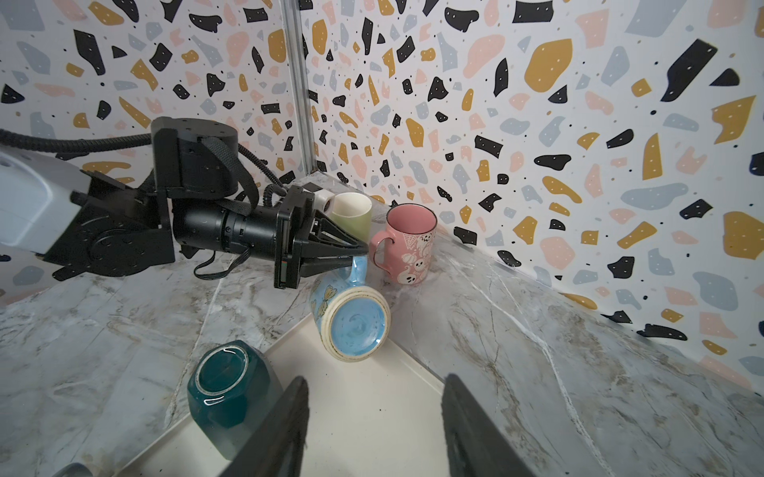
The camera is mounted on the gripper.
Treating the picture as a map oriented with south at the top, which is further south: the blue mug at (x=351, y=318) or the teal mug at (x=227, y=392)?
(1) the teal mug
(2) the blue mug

2

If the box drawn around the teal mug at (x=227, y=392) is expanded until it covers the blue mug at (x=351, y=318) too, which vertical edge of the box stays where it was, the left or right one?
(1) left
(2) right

1

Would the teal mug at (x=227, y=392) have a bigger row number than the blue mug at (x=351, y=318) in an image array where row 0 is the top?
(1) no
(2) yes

2

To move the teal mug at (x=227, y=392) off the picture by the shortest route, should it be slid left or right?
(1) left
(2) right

1

